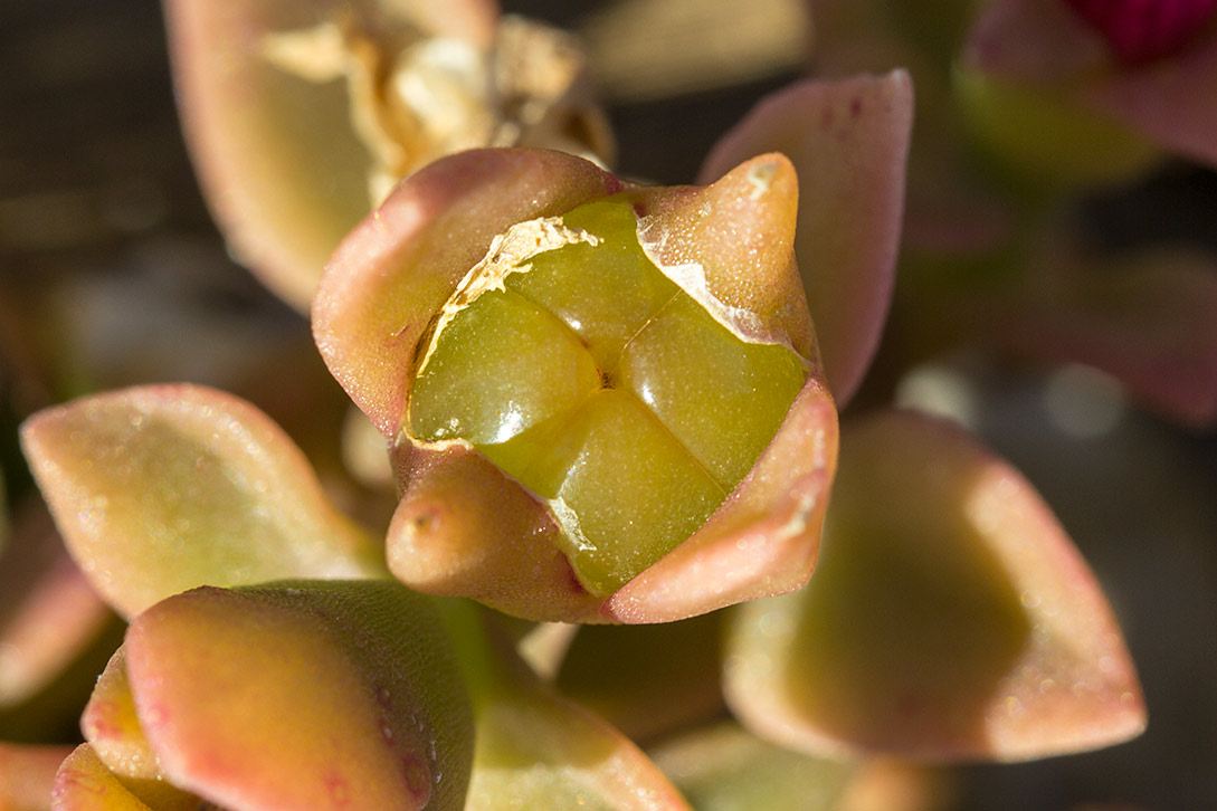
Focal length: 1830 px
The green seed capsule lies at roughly 0.041 m from the camera.
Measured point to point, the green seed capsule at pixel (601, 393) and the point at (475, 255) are 0.004 m apart.
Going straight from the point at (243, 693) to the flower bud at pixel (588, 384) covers 0.010 m.
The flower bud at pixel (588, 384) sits 0.040 m from the camera.
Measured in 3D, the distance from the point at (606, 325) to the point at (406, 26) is 0.022 m.
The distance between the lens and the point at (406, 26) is 0.058 m.
